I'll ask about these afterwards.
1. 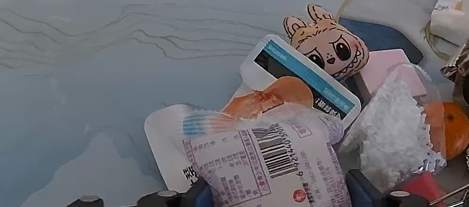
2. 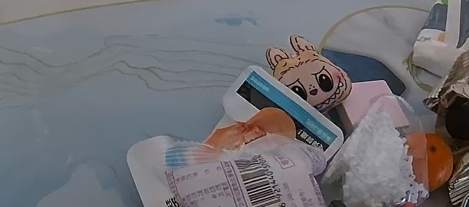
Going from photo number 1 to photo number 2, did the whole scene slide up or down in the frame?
down
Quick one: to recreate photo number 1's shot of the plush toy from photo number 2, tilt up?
no
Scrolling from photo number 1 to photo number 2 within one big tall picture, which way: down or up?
up
